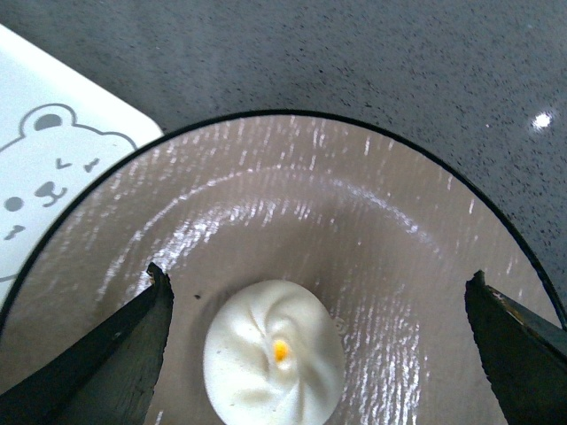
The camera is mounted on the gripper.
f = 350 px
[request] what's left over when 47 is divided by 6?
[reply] The remainder is 5.
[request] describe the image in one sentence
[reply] A wrist-camera view of two dark gripper fingers over a round dish holding a white bun-like item with a yellow-orange center, on a dark speckled surface beside a white item with a bear drawing.
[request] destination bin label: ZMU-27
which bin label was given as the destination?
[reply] ZMU-27
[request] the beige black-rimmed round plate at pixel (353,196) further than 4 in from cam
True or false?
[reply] True.
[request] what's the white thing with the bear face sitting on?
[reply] the dark speckled surface
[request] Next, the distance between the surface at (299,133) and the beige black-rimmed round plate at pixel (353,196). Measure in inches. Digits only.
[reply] 1.7
